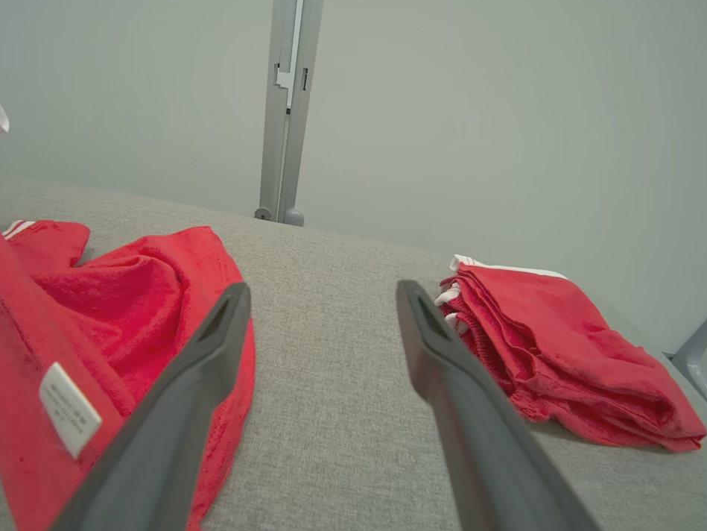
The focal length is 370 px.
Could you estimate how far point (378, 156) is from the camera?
0.696 meters

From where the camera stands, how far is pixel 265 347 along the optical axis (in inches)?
9.50

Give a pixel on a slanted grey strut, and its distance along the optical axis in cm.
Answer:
[697,335], 88.9 cm

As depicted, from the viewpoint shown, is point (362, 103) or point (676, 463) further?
point (362, 103)

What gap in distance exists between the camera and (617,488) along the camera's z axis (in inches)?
8.95

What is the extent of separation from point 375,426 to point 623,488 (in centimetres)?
15.2

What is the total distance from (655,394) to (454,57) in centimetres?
56.5

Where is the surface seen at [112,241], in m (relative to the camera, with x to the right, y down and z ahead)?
(-0.213, -0.021, 0.301)

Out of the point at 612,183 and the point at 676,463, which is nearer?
the point at 676,463

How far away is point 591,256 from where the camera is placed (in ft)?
2.623

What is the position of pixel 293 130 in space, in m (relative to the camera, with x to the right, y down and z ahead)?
(-0.111, -0.251, 0.672)

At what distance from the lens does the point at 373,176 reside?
0.716 m

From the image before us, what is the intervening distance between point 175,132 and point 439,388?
73.5cm

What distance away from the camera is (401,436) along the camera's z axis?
21.5 cm

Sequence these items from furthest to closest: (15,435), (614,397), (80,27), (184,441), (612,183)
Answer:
(612,183)
(80,27)
(614,397)
(15,435)
(184,441)

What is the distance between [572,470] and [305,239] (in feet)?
0.955

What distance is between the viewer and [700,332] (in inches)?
34.79

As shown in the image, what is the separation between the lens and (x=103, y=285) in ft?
0.665
